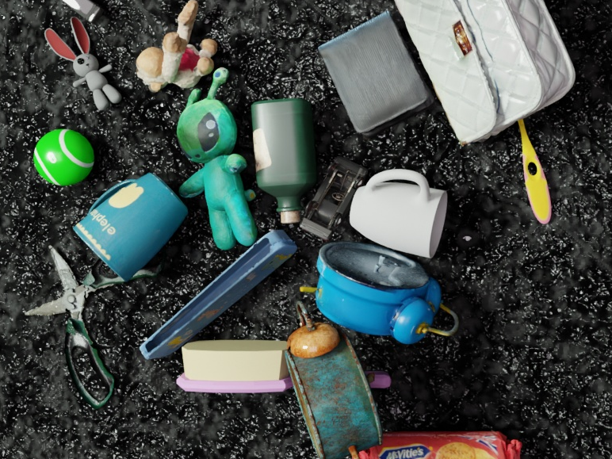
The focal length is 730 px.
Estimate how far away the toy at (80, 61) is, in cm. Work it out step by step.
Edge pixels: (70, 18), (120, 101)
True span: about 11.2 cm
Span in pixels = sqrt((120 - 70)^2 + (101 - 18)^2) = 97 px
Distance = focal length * true span / span in pixels = 730 * 11.2 / 97 = 84.3 cm
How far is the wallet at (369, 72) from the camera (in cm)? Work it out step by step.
Edge pixels: (351, 29), (396, 119)
True span: about 10.8 cm
Span in pixels = sqrt((396 - 351)^2 + (119 - 29)^2) = 101 px
Distance = focal length * true span / span in pixels = 730 * 10.8 / 101 = 78.1 cm
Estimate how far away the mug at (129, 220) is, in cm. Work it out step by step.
Edge pixels: (166, 184), (96, 255)
True span: about 11.2 cm
Span in pixels = sqrt((166 - 96)^2 + (255 - 184)^2) = 100 px
Distance = focal length * true span / span in pixels = 730 * 11.2 / 100 = 81.8 cm
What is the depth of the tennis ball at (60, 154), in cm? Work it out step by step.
Edge pixels: (33, 157), (94, 157)
True span: about 7.1 cm
Span in pixels = 94 - 33 = 61 px
Distance = focal length * true span / span in pixels = 730 * 7.1 / 61 = 85.0 cm
